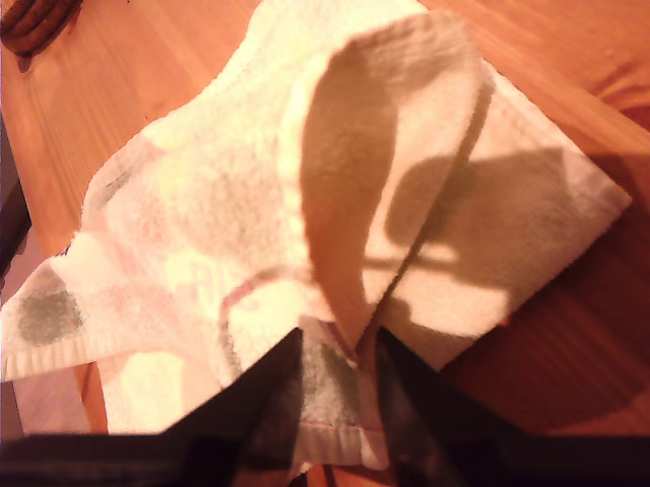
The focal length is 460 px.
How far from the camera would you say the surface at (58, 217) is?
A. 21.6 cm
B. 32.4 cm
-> B
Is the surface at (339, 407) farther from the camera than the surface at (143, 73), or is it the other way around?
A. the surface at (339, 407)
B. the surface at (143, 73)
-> B
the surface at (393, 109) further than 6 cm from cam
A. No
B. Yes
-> B
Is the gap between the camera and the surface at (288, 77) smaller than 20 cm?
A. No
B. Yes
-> B
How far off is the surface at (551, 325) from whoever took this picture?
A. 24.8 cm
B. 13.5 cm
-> B
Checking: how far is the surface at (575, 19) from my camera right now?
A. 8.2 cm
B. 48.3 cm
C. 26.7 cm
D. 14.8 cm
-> D
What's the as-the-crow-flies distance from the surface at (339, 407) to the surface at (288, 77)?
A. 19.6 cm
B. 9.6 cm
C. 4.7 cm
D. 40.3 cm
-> B
